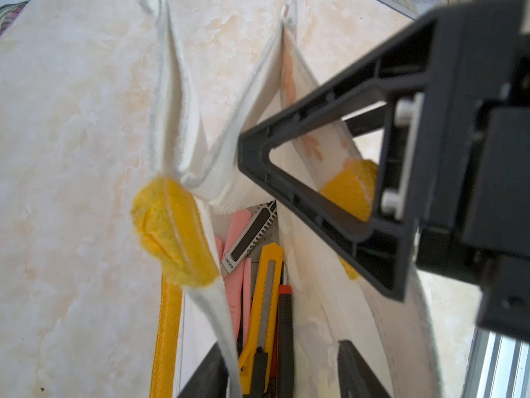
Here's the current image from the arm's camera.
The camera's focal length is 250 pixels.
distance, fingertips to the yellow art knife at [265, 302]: 175 mm
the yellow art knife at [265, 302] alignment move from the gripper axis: left by 21 mm, down by 109 mm
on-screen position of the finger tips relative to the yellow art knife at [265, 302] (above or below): below
